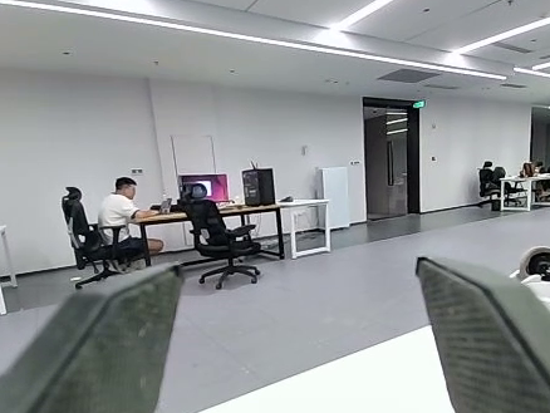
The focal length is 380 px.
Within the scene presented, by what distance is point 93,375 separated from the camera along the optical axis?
61mm

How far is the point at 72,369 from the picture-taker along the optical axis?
5.8 centimetres

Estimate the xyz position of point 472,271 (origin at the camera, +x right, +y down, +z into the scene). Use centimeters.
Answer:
(4.0, 1.3, 7.5)

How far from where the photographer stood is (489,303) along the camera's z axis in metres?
0.064

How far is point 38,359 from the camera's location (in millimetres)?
58

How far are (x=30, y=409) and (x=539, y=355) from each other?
7.4cm

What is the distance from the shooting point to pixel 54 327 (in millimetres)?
63

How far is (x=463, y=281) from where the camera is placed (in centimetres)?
7.2

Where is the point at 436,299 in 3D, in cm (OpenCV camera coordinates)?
(3.7, 2.1, 8.4)

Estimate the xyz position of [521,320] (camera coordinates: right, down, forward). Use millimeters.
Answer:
(40, 19, 59)

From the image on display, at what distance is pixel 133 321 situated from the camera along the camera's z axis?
7.2 cm

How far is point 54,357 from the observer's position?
0.058 metres

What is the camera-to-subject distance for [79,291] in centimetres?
7.1
